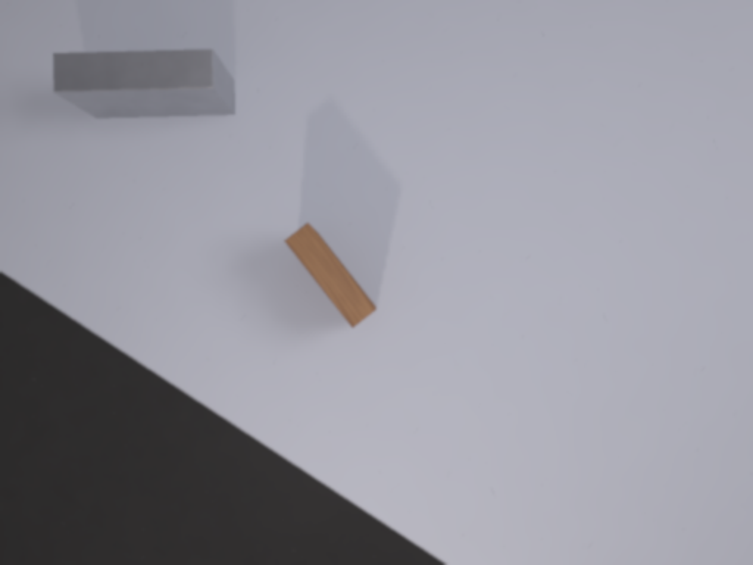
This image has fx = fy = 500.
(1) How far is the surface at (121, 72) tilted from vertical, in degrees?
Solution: 90
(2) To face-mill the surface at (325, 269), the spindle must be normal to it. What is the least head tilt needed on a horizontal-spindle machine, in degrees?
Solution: 90
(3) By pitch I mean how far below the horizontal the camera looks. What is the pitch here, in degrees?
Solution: 89
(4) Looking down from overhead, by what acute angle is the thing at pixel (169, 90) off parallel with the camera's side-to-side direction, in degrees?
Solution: 1
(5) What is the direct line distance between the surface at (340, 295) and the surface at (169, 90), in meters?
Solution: 0.238
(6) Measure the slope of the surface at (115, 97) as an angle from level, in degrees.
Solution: 89
